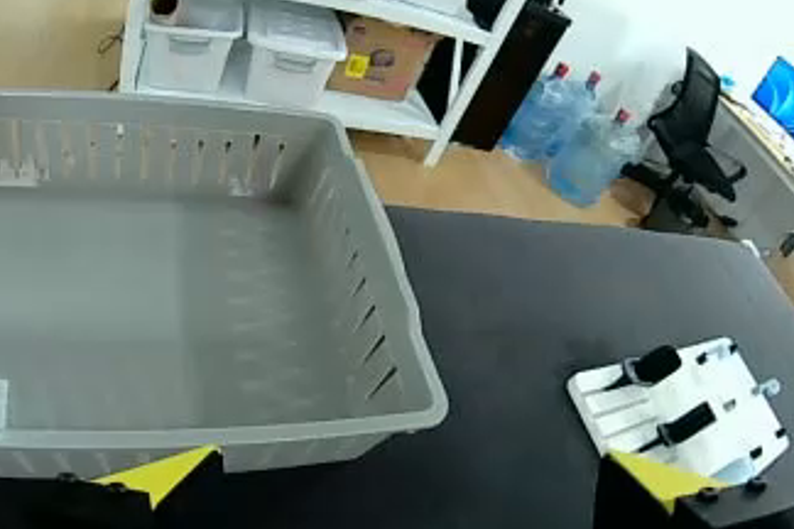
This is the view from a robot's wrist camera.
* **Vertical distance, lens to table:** 0.271 m
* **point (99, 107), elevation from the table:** 0.072 m
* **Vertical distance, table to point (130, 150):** 0.042 m
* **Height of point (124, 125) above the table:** 0.059 m
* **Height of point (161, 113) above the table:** 0.070 m
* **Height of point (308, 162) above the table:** 0.045 m
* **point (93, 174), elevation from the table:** 0.023 m
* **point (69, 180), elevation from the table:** 0.018 m
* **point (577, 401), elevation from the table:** 0.000 m
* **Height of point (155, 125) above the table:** 0.061 m
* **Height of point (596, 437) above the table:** 0.000 m
